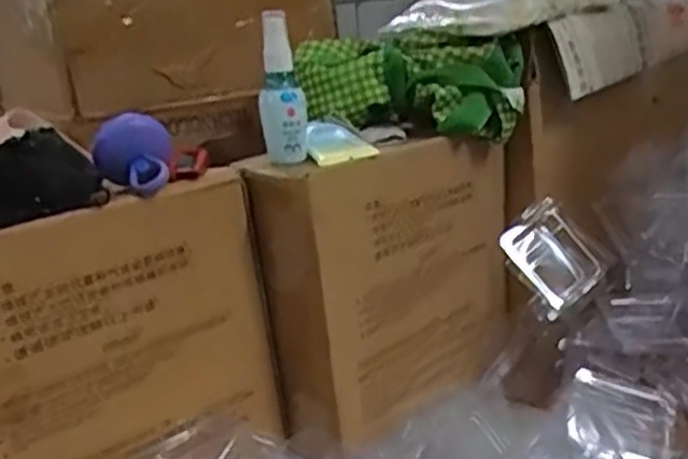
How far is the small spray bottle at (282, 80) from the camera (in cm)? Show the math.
Edge pixels: (281, 9), (281, 165)
Physical size ≈ 13.0 cm
Size in pixels = 165 − 9 = 156 px
Focal length ≈ 780 px
Depth = focal length × physical size ÷ size in pixels = 780 × 13.0 ÷ 156 = 65.0 cm
